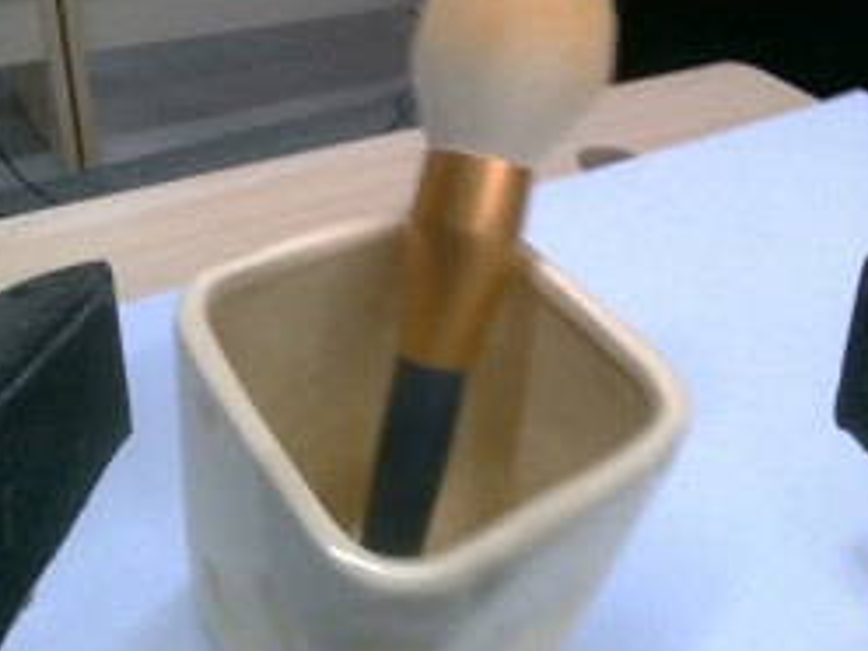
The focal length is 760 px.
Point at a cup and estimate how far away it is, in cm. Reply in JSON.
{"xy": [572, 397], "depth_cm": 17.3}
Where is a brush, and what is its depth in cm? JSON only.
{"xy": [516, 29], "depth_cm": 14.7}
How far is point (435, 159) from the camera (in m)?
0.16
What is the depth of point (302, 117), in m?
1.76
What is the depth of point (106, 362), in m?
0.09
